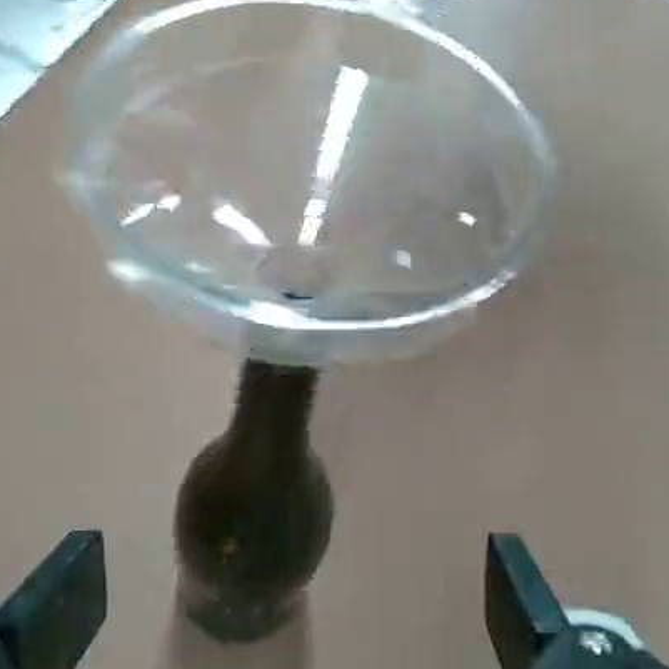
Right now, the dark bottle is 138 mm from the gripper tips.
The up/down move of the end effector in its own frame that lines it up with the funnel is 94 mm up.
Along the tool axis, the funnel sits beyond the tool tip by 59 mm.
